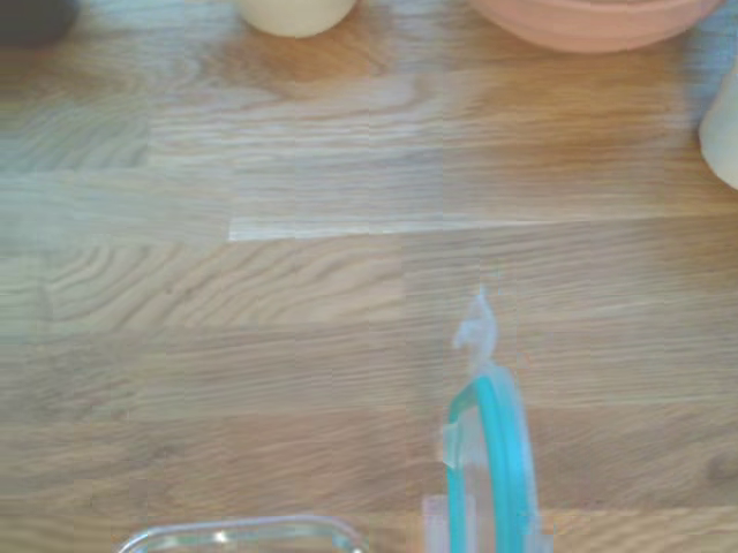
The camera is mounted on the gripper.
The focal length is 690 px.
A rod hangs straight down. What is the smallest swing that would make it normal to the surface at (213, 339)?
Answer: 0°
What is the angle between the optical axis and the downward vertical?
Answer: 18°
